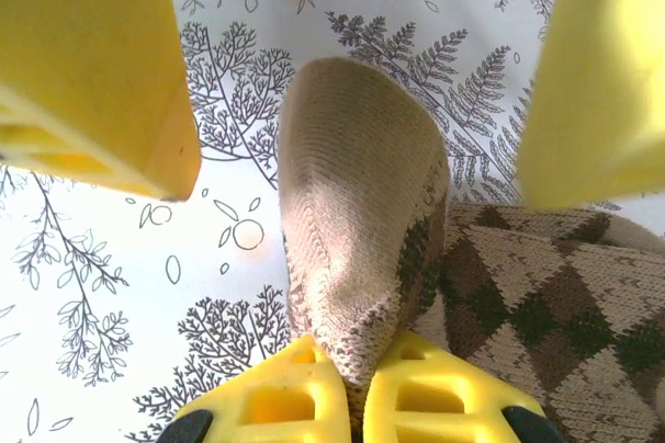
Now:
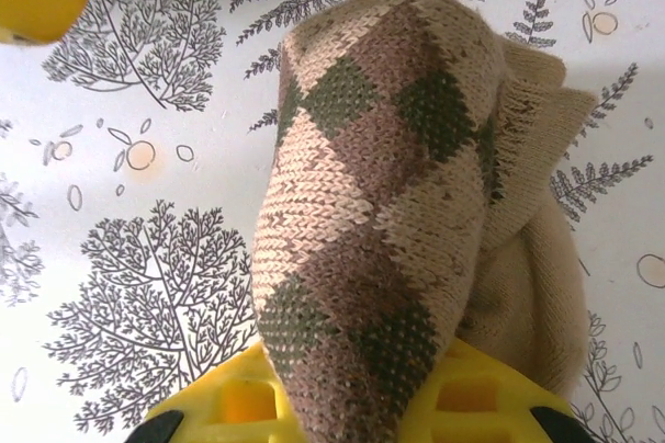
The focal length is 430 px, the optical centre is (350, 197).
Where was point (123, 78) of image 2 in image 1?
[232, 149]
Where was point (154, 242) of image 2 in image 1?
[259, 330]
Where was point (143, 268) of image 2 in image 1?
[246, 356]
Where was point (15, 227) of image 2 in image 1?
[101, 293]
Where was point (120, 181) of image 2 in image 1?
[224, 259]
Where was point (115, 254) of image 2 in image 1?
[216, 338]
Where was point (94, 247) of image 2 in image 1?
[193, 327]
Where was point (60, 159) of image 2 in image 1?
[158, 224]
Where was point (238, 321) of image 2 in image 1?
hidden
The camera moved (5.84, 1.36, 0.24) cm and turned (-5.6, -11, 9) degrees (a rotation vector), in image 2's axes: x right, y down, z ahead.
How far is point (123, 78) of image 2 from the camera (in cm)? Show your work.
Match in image 1: (232, 149)
Lens distortion: small
Corrected for the turn = (232, 149) rotated by (5.6, 11, -9) degrees = (307, 121)
Parallax in x = 307 - 123 = 184 px
Pixels from centre = 307 - 350 = -43 px
Depth = (focal length · move right - pixels from centre · move ahead) / parallax = (430 · 5.84 - (-43) · 0.24) / 184 = (2511.2 - (-10.32)) / 184 = 2521.52 / 184 = 13.7 cm
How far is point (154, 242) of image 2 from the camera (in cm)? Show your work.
Match in image 1: (259, 330)
Lens distortion: small
Corrected for the turn = (259, 330) rotated by (5.6, 11, -9) degrees = (361, 289)
Parallax in x = 361 - 154 = 207 px
Pixels from centre = 361 - 350 = 11 px
Depth = (focal length · move right - pixels from centre · move ahead) / parallax = (430 · 5.84 - 11 · 0.24) / 207 = (2511.2 - 2.64) / 207 = 2508.56 / 207 = 12.1 cm
